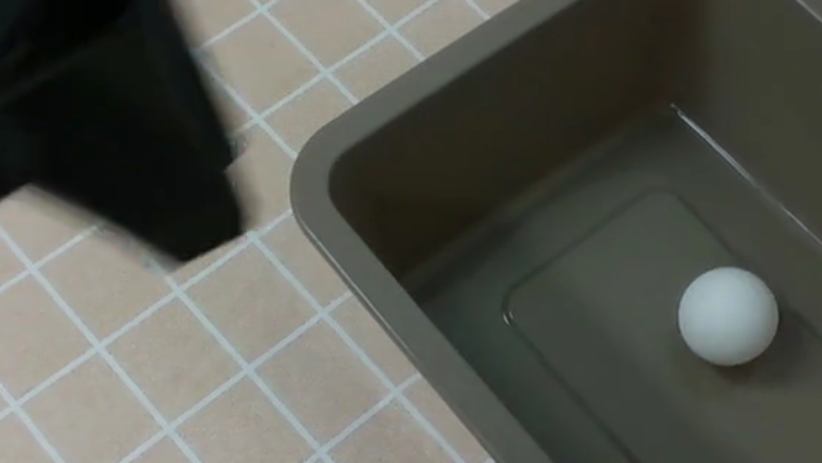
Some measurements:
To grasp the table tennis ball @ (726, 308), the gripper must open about 4.0 centimetres.
